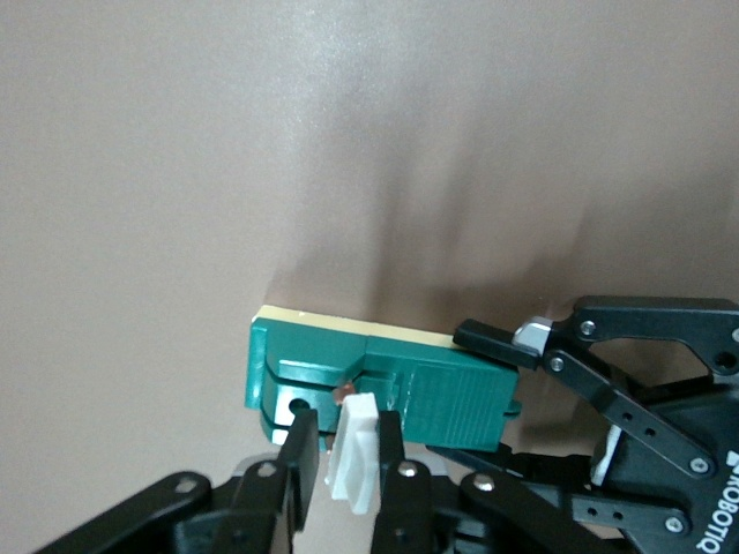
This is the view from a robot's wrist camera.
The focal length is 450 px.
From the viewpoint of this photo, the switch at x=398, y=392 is 192 millimeters away.
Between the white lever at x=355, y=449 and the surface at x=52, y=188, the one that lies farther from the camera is the surface at x=52, y=188.
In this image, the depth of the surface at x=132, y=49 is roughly 187 millimeters.
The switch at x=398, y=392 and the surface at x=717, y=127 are 175 millimeters apart.
